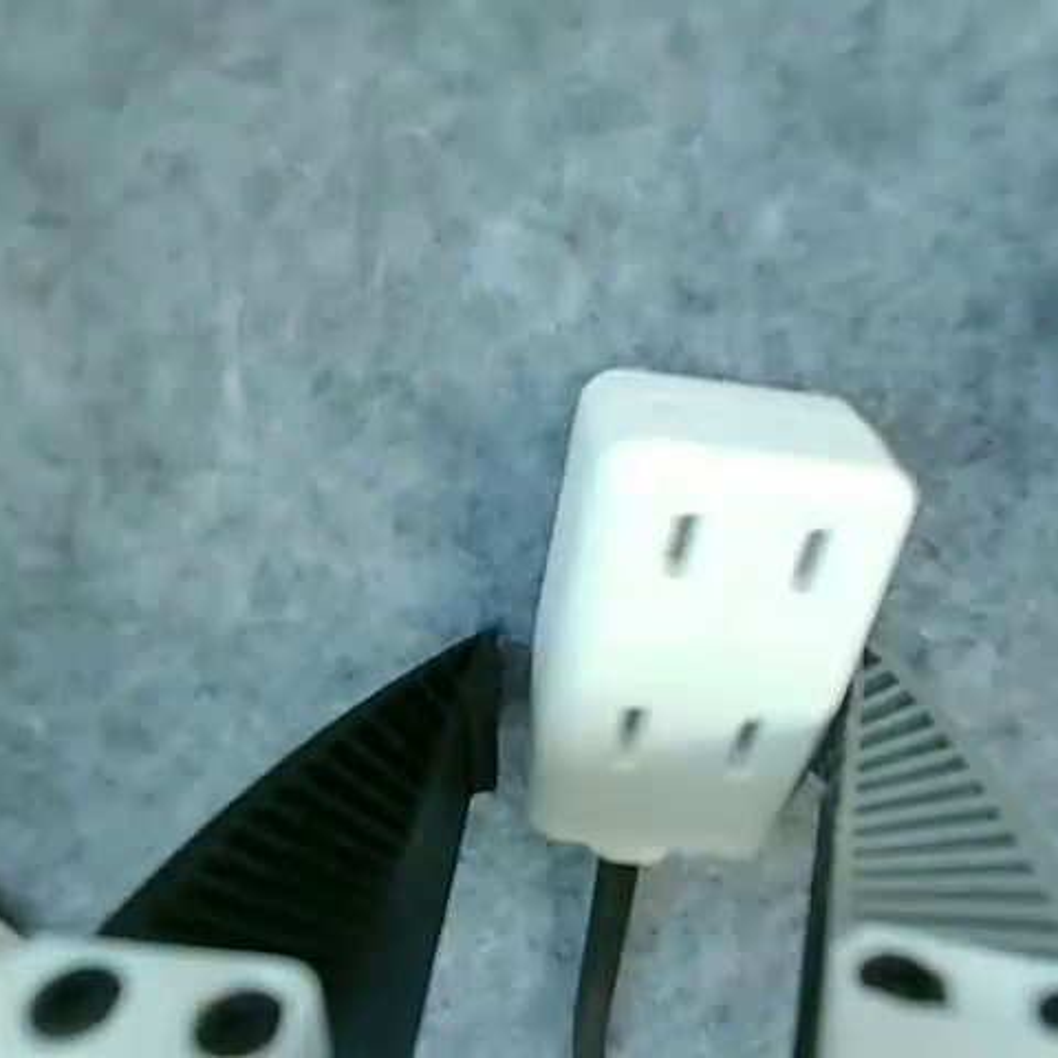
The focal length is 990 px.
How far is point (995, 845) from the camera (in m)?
0.089
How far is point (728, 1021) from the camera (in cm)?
15.3
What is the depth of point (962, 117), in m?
0.095
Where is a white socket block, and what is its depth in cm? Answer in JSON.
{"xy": [735, 519], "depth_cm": 9.5}
